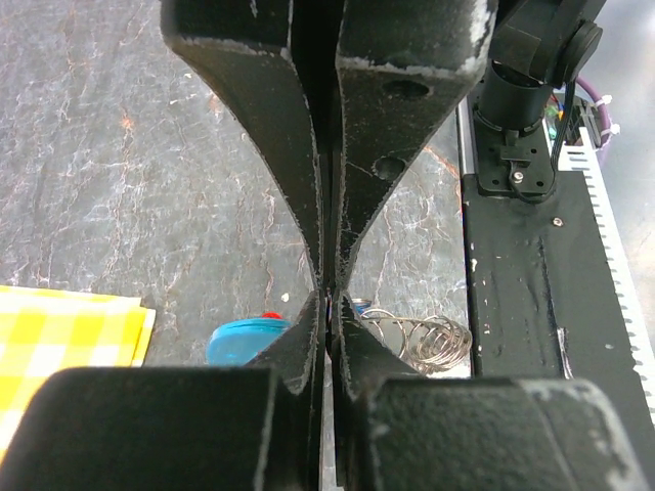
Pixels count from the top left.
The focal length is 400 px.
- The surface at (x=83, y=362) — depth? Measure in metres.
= 0.312
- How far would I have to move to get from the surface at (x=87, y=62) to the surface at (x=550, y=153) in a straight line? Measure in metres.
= 0.559
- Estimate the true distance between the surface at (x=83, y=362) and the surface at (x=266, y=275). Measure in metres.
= 0.158
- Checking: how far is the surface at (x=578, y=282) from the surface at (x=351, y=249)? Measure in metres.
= 0.277
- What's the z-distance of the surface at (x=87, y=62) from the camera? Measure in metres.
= 0.510
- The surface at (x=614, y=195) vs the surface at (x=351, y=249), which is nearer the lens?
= surface at (x=351, y=249)
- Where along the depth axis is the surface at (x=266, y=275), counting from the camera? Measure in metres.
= 0.347
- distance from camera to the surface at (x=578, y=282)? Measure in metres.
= 0.325
